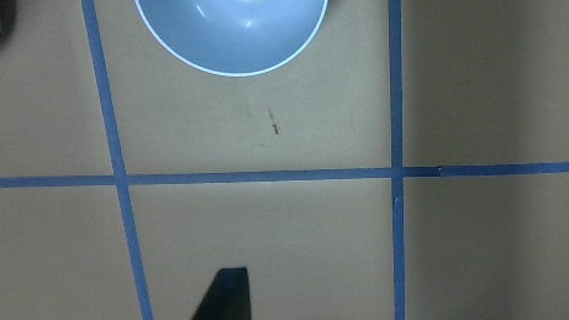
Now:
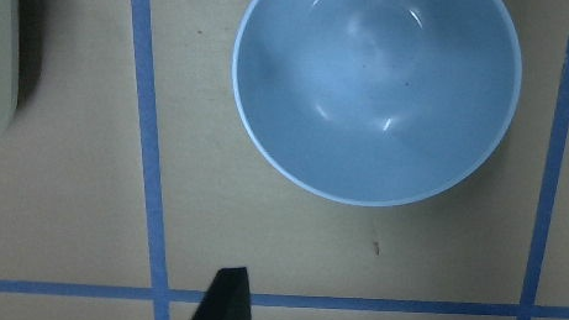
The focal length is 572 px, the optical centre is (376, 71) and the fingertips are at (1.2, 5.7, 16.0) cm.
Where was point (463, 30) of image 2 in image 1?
out of view
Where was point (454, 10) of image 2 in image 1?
out of view
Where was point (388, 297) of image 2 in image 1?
[291, 168]
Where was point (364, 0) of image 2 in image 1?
out of view
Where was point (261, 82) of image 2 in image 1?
out of view
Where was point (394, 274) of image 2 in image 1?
[292, 149]
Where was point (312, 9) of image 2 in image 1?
out of view
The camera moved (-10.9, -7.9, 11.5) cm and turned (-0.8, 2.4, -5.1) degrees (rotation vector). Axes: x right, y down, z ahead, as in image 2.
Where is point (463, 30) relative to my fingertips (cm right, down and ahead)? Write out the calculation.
Same point in image 1: out of view, so can't triangulate
Depth by eye ≈ 29.0 cm
Right of the camera = (x - centre x) * depth / focal length = (463 - 376) * 29.0 / 572 = 4.4 cm
Down from the camera = (y - centre y) * depth / focal length = (30 - 71) * 29.0 / 572 = -2.1 cm
From the fingertips = (right, down, depth) - fingertips = (4.4, -2.1, 29.0) - (1.2, 5.7, 16.0) = (3.2, -7.8, 13.0) cm
Would the fingertips close on that exact spot? no
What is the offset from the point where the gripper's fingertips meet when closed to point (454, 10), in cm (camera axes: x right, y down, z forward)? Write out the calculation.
Same point in image 1: out of view, so can't triangulate
Depth by eye ≈ 28.6 cm
Right of the camera = (x - centre x) * depth / focal length = (454 - 376) * 28.6 / 572 = 3.9 cm
Down from the camera = (y - centre y) * depth / focal length = (10 - 71) * 28.6 / 572 = -3.1 cm
From the fingertips = (right, down, depth) - fingertips = (3.9, -3.1, 28.6) - (1.2, 5.7, 16.0) = (2.7, -8.8, 12.6) cm
Would the fingertips close on that exact spot? no
